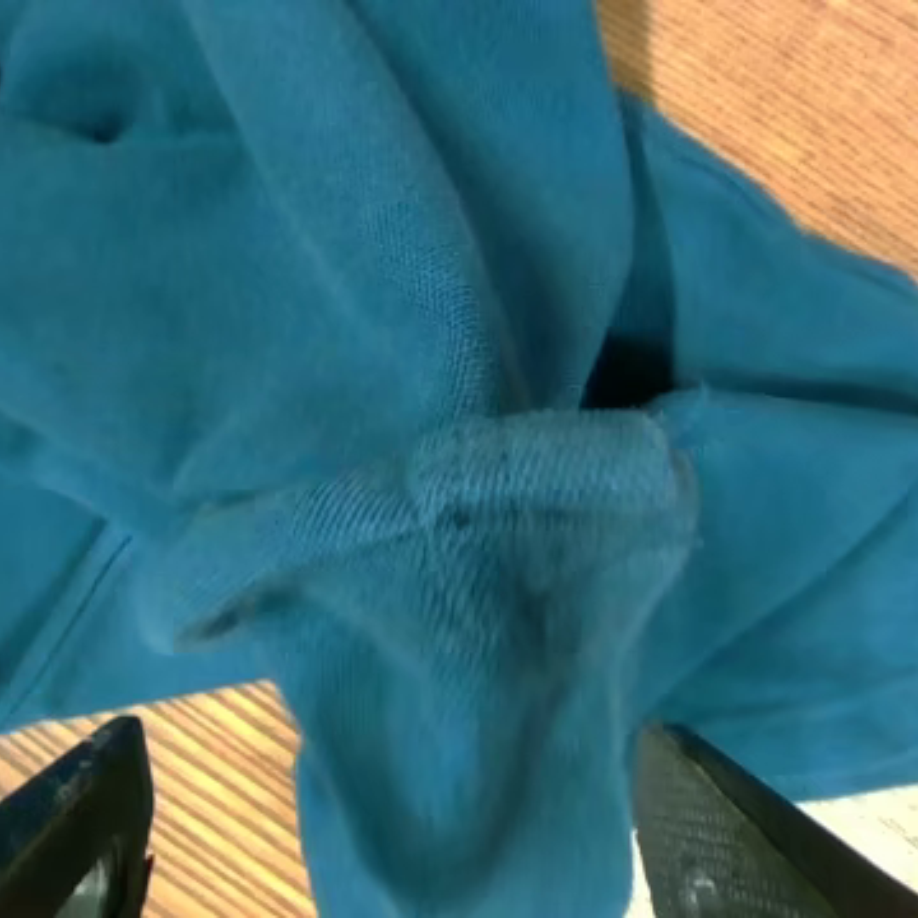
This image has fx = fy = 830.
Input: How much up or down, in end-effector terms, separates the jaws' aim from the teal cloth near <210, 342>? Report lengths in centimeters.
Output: up by 1.6
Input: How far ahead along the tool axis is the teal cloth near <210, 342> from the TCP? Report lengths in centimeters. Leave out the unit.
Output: 11.2
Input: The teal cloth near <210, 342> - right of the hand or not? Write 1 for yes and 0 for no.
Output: 0
